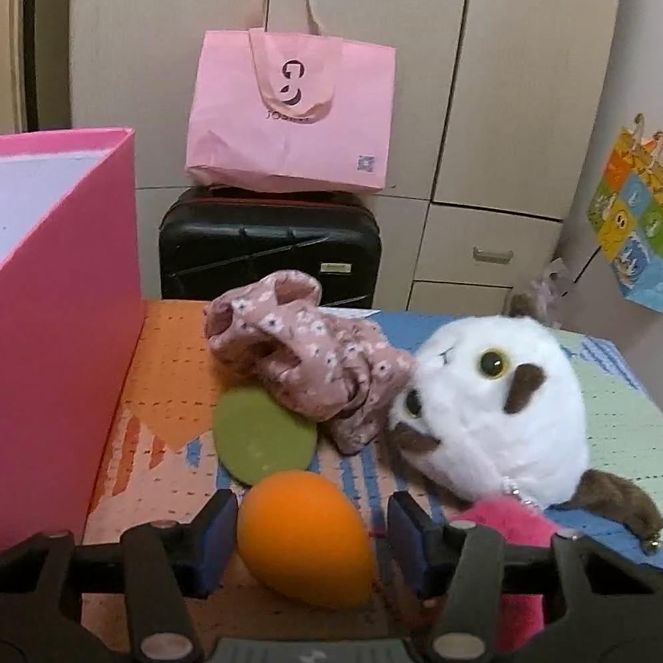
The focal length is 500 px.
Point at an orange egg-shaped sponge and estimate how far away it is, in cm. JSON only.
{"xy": [302, 535], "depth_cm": 13.3}
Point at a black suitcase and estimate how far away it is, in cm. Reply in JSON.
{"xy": [220, 237], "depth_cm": 71.5}
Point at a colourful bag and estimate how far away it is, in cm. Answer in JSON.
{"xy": [657, 240], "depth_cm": 57.4}
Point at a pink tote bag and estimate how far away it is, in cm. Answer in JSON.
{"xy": [287, 113], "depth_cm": 68.7}
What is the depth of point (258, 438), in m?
0.18
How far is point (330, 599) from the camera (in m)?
0.14
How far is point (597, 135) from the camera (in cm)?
84.5
